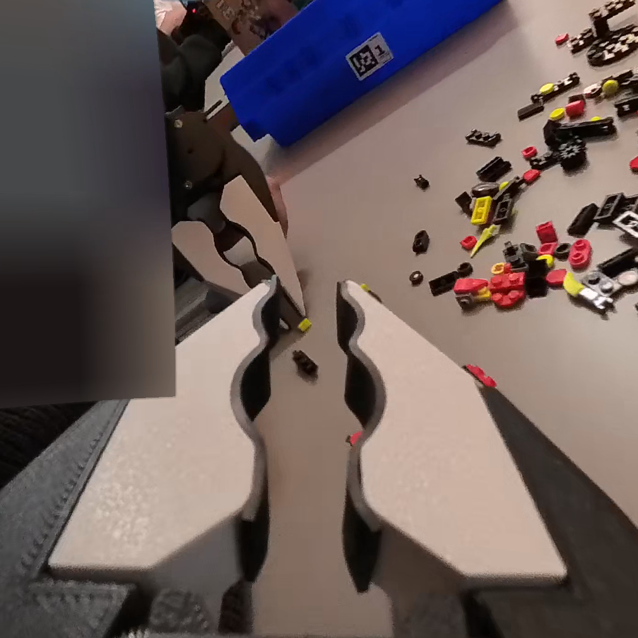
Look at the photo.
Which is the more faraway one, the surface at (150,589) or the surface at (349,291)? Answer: surface at (349,291)
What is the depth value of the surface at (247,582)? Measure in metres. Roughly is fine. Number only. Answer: 0.23
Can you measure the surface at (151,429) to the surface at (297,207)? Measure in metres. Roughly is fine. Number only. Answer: 0.40
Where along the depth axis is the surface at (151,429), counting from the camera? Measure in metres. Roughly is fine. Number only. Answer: 0.08
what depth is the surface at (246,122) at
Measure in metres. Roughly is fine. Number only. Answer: 0.56
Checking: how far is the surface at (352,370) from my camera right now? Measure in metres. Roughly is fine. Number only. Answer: 0.11
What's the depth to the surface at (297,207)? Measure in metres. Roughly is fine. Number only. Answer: 0.47
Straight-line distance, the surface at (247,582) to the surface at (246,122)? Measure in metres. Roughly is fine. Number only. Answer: 0.47
